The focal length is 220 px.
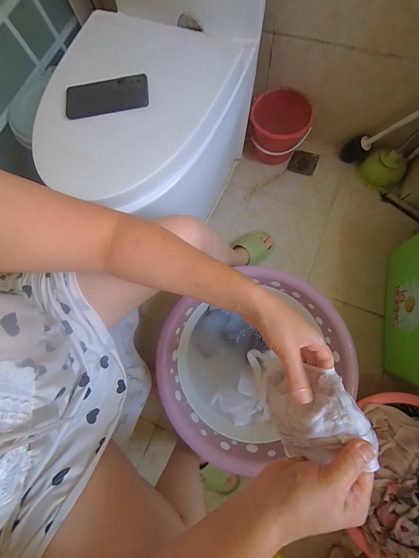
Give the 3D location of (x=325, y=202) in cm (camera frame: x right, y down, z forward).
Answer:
(45.8, -29.7, 83.7)

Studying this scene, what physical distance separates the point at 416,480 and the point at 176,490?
49.8cm

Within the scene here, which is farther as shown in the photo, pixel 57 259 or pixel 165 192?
pixel 165 192

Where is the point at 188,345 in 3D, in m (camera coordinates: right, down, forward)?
(-0.063, 0.215, 0.696)

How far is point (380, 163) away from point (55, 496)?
1.202m

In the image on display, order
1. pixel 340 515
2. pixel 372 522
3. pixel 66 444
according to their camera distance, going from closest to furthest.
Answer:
pixel 340 515 → pixel 66 444 → pixel 372 522

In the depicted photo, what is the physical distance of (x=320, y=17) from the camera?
0.609 metres

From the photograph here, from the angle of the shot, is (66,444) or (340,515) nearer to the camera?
(340,515)

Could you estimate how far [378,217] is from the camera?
801 millimetres

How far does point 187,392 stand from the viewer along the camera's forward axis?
0.666 m

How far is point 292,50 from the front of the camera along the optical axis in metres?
0.662

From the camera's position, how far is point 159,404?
2.365ft

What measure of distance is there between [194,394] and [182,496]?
30.1cm

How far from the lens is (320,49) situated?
0.638 metres

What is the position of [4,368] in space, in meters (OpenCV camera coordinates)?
(-0.193, 0.086, 0.212)

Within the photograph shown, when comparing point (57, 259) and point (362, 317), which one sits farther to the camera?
point (362, 317)

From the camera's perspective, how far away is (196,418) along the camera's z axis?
1.883ft

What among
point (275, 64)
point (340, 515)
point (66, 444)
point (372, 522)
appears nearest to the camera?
point (340, 515)

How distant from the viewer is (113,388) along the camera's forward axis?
1.426 feet

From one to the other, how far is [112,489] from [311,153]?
1.150 metres

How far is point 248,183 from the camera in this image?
88.3 cm

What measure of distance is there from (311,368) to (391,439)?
441 mm

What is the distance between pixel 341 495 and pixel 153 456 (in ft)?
2.324
